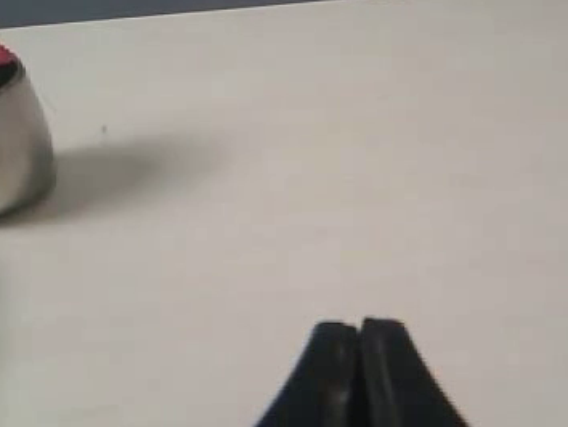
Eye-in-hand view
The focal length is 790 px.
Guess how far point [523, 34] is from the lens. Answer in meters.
around 0.594 meters
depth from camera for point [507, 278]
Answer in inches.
around 15.2 inches
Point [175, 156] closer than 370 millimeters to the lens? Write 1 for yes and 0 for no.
0
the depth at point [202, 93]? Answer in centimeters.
around 55.4 centimeters
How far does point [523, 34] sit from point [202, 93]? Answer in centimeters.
around 25.1 centimeters
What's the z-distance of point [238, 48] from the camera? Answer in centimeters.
around 60.6 centimeters
